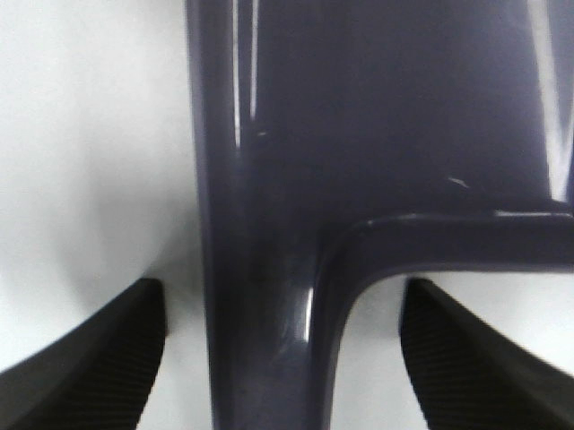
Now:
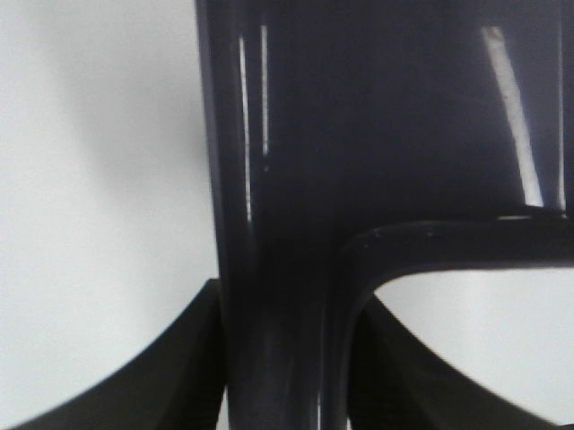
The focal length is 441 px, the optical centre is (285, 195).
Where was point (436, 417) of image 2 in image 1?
on the gripper
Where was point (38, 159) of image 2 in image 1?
out of view
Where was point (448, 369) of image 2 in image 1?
on the gripper
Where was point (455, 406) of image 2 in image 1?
on the gripper
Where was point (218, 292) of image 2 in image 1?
on the gripper
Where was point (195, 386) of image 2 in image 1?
on the gripper
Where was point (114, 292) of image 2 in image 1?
out of view
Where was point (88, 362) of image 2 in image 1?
out of view
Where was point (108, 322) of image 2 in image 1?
out of view
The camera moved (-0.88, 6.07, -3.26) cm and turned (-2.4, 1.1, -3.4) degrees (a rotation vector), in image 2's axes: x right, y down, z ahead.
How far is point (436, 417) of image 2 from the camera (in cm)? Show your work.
Match in image 1: it moves with the camera, so can't triangulate
Depth: about 6.2 cm
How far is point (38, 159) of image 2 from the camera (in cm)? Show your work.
Match in image 1: out of view, so can't triangulate
Depth: about 16.5 cm
